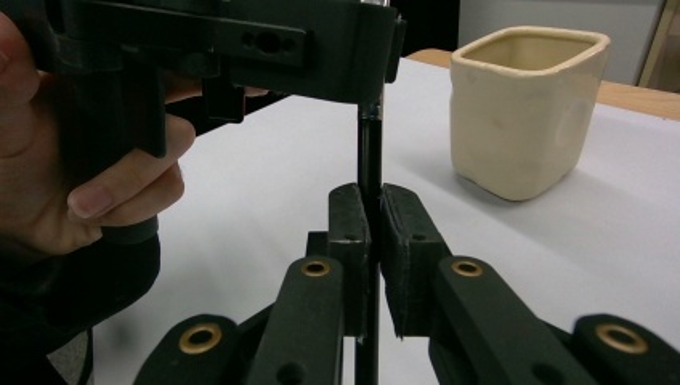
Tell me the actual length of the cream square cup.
~13.3 centimeters

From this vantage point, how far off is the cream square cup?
~22.8 centimeters

